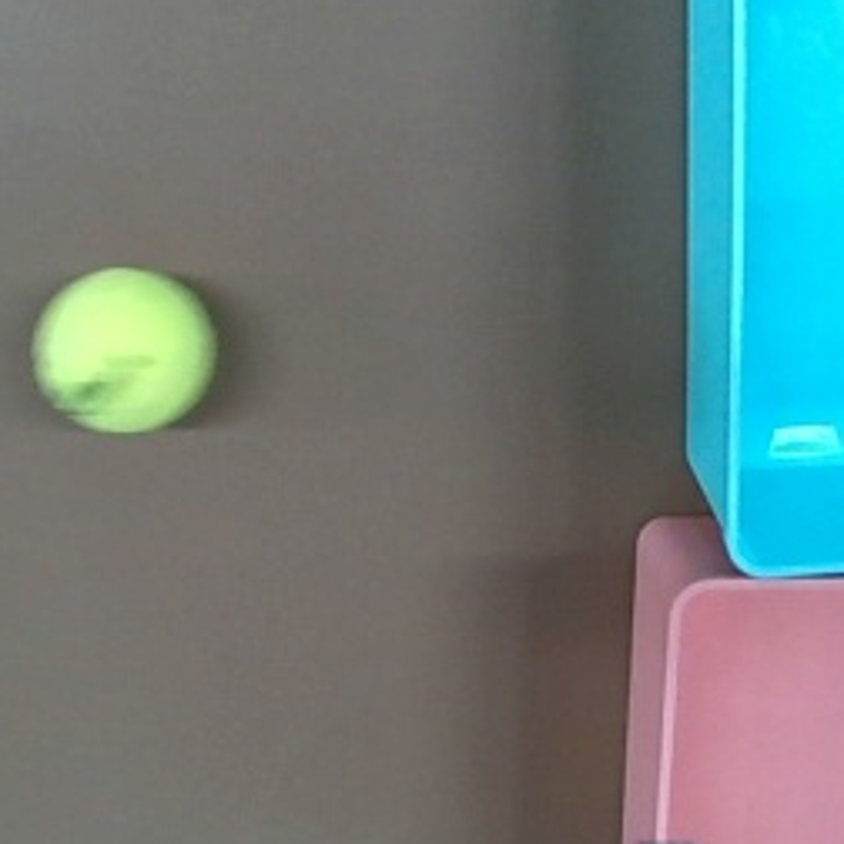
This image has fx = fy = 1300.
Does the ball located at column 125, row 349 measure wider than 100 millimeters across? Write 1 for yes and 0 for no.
0

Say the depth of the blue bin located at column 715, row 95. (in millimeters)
Around 468 millimeters.

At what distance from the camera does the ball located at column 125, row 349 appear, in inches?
Its depth is about 19.6 inches.

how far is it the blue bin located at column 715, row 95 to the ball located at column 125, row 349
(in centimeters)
They're about 23.8 centimeters apart.

